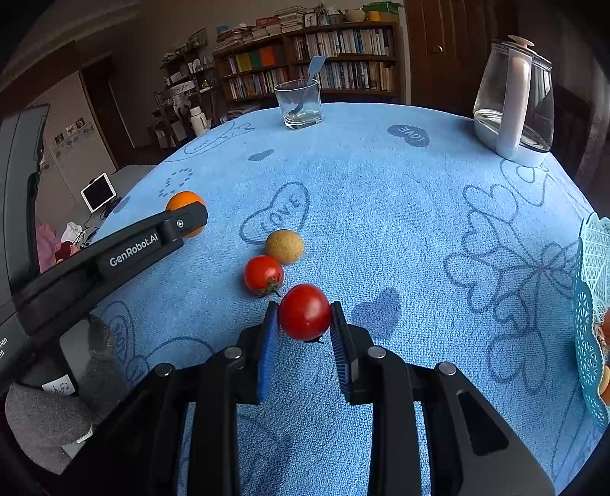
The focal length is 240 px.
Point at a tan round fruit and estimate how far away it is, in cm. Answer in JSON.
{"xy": [285, 246], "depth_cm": 16.5}
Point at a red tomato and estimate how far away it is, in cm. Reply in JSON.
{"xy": [304, 312], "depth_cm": 10.9}
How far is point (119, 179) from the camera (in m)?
1.475
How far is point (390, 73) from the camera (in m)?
1.145
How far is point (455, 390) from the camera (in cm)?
5.0
